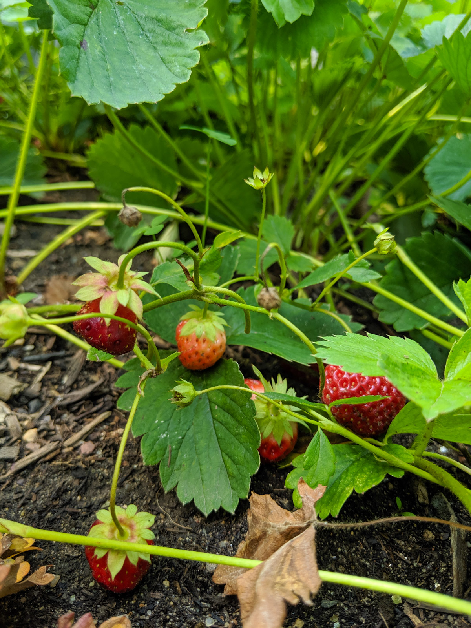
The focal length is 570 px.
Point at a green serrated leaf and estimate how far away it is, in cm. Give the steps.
Pixel: (198, 435)
Endpoints: (163, 351), (236, 505)
Size in the image = √((236 - 163)² + (505 - 351)²) = 170 px
True size ≈ 5.9 cm
Distance from the camera = focal length · true size / size in the image = 570 · 5.9 / 170 = 19.8 cm
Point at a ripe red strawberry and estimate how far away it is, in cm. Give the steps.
Pixel: (110, 304)
Endpoints: (110, 262), (110, 353)
Size in the image = 353 - 262 = 91 px
True size ≈ 2.6 cm
Distance from the camera = focal length · true size / size in the image = 570 · 2.6 / 91 = 16.3 cm
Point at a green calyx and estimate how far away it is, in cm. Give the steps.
Pixel: (272, 413)
Endpoints: (255, 366), (278, 444)
Size in the image = √((278 - 255)² + (444 - 366)²) = 81 px
True size ≈ 2.8 cm
Distance from the camera = focal length · true size / size in the image = 570 · 2.8 / 81 = 19.7 cm
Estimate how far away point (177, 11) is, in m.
0.198
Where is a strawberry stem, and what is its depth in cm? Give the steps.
Pixel: (121, 460)
Endpoints: (121, 535), (143, 356)
Size in the image = √((143 - 121)² + (535 - 356)²) = 180 px
True size ≈ 5.5 cm
Distance from the camera = focal length · true size / size in the image = 570 · 5.5 / 180 = 17.4 cm
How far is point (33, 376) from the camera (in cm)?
23.8
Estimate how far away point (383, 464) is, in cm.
18.3
